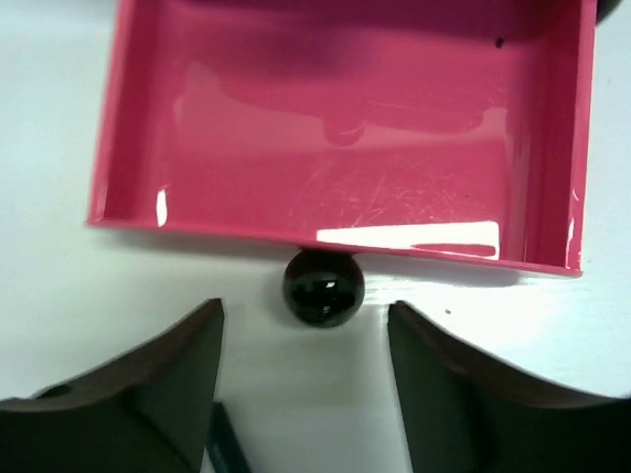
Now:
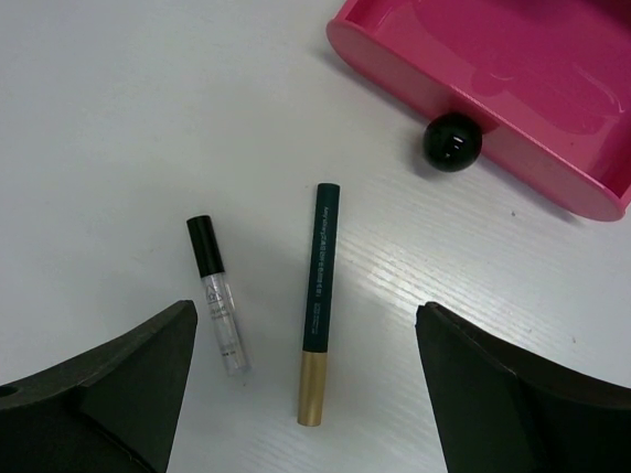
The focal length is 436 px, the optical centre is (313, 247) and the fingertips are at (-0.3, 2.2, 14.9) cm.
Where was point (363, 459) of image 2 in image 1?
out of view
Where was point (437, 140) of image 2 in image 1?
[304, 296]
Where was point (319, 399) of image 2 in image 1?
out of view
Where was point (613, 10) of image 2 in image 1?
[426, 24]
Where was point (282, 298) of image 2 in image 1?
out of view
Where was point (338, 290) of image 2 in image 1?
out of view
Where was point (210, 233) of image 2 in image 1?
out of view
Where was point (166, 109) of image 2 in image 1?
out of view
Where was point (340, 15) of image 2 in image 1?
[93, 216]
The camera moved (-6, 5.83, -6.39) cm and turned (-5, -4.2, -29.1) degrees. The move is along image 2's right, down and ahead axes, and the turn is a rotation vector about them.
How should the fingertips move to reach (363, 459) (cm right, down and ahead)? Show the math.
In image 1: out of view, so can't triangulate
Estimated depth ≈ 23.6 cm
Right of the camera = (x − centre x) × depth ÷ focal length = (363 − 313) × 23.6 ÷ 436 = 2.7 cm
Down from the camera = (y − centre y) × depth ÷ focal length = (459 − 247) × 23.6 ÷ 436 = 11.5 cm
Offset = (right, down, depth) − fingertips = (2.7, 11.5, 23.6) − (-0.3, 2.2, 14.9) = (3.0, 9.3, 8.7) cm
Would closing now pinch that exact spot? no
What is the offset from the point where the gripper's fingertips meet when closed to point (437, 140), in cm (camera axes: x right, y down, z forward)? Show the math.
In image 1: (304, 296)
Lens distortion: small
Without the rotation = (304, 296) rotated by (5, 4.2, 29.1) degrees = (321, 257)
Parallax in y = 257 − 140 = 117 px
Pixels from centre = 257 − 247 = 10 px
Depth = (focal length × move down − pixels from centre × move ahead) ÷ parallax = (436 × 5.83 − 10 × (-6.39)) ÷ 117 = (2541.88 − (-63.9)) ÷ 117 = 2605.78 ÷ 117 = 22.3 cm
Right of the camera = (x − centre x) × depth ÷ focal length = (437 − 313) × 22.3 ÷ 436 = 6.3 cm
Down from the camera = (y − centre y) × depth ÷ focal length = (140 − 247) × 22.3 ÷ 436 = -5.5 cm
Offset = (right, down, depth) − fingertips = (6.3, -5.5, 22.3) − (-0.3, 2.2, 14.9) = (6.6, -7.7, 7.4) cm
Would closing now pinch that exact spot? no
